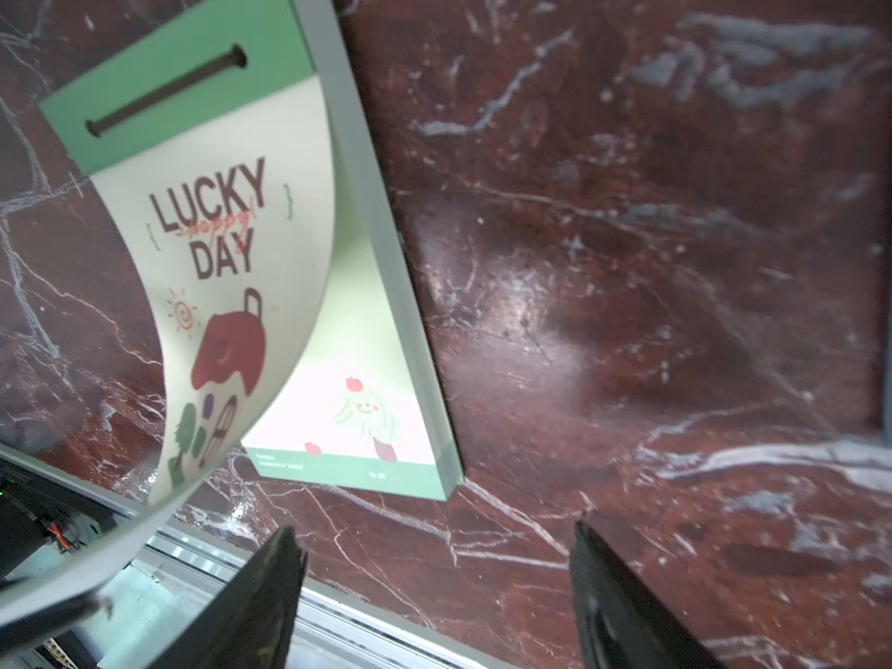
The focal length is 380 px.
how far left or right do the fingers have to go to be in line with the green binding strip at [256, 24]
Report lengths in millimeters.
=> left: 38 millimeters
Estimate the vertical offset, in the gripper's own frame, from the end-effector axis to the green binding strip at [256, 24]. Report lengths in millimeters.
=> up: 106 millimeters
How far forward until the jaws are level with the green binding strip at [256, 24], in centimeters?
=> 3.5 centimeters
